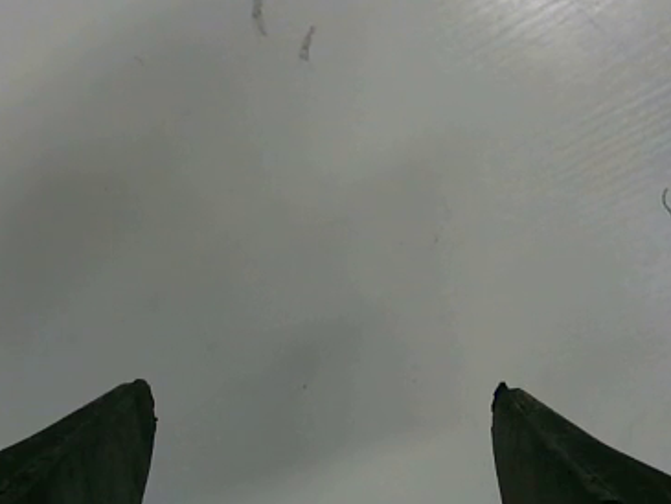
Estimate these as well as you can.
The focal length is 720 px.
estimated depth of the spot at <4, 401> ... 25.7 cm.
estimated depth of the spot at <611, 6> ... 20.6 cm.
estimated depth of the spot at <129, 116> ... 22.5 cm.
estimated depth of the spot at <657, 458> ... 24.6 cm.
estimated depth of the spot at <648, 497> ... 8.5 cm.
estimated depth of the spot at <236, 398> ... 25.0 cm.
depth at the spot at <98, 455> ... 11.5 cm.
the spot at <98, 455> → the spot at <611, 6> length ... 17.9 cm.
